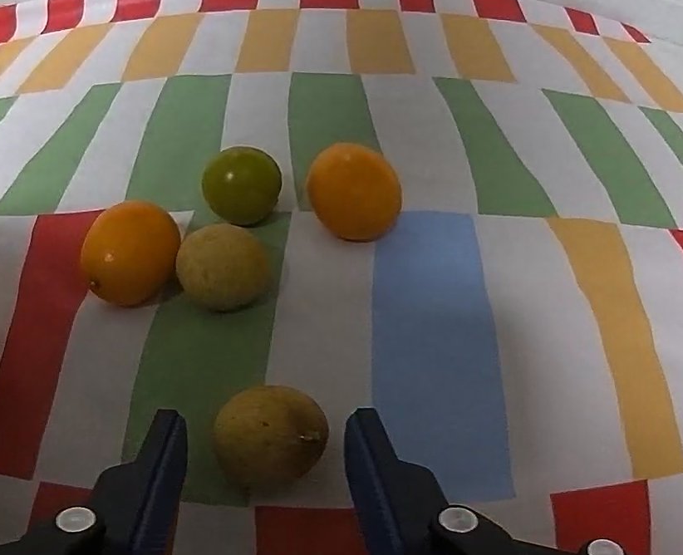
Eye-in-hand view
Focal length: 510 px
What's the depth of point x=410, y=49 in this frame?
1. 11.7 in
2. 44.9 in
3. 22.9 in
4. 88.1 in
1.
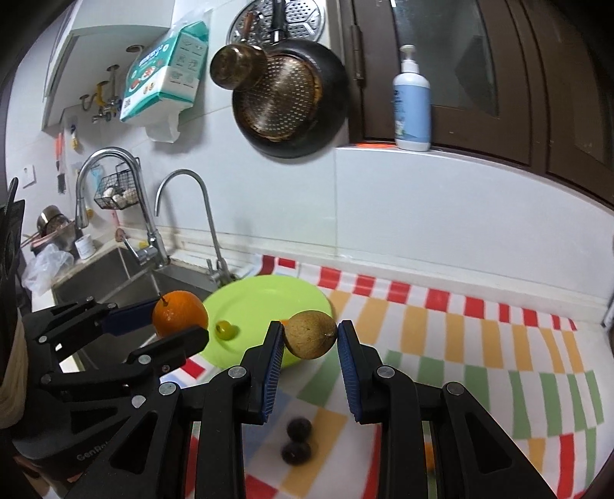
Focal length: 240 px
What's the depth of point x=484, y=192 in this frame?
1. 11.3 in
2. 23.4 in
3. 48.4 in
1.
